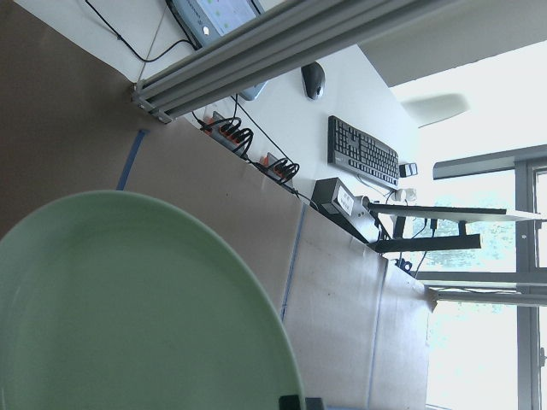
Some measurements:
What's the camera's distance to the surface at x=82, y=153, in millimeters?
516 millimetres
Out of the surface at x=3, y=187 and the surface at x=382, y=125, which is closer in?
The surface at x=3, y=187
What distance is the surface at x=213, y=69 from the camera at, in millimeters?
469 millimetres
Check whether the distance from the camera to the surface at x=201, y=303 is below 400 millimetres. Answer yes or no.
Yes
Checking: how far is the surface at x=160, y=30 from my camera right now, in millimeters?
753 millimetres
